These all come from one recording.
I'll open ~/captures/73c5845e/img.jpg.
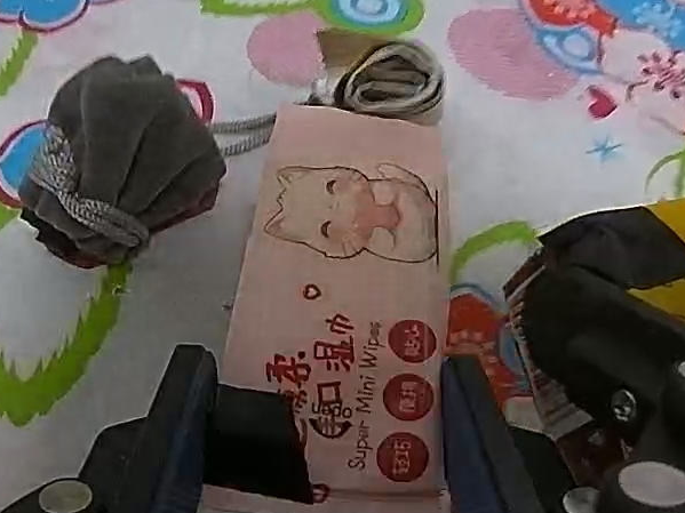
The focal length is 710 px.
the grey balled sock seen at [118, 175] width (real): 61 mm
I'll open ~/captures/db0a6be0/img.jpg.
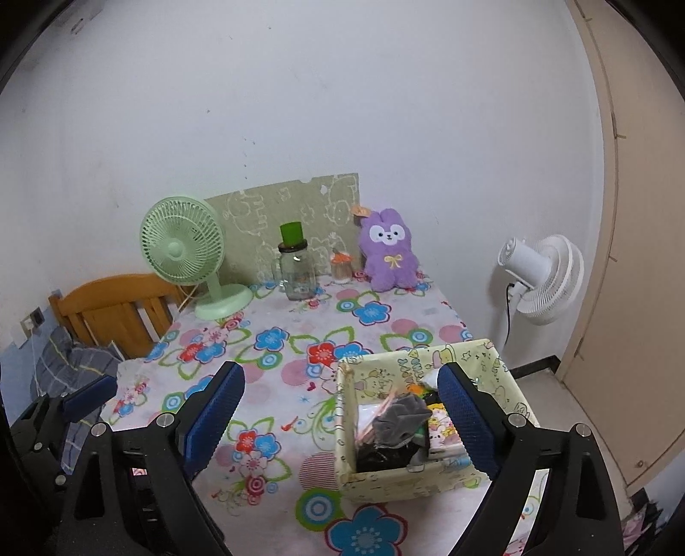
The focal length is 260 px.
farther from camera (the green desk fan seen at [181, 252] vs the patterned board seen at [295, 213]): the patterned board
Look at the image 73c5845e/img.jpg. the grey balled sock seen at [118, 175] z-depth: 188 mm
